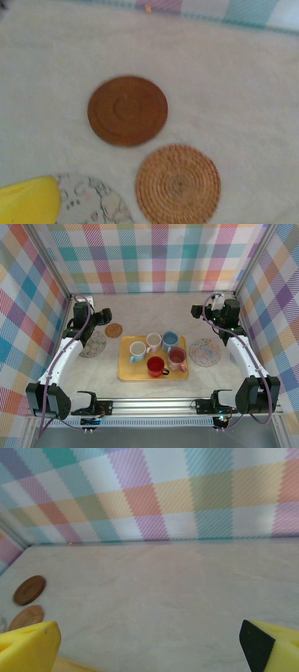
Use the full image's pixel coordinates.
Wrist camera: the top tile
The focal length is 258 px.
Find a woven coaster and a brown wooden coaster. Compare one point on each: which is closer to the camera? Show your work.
Woven coaster: at (177, 188), depth ≈ 32.0 cm
Brown wooden coaster: at (128, 110), depth ≈ 36.0 cm
Compare the depths: 32.0 < 36.0
Closer: woven coaster
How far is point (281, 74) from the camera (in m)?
0.450
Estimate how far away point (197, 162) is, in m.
0.341
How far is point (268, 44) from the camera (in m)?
0.484
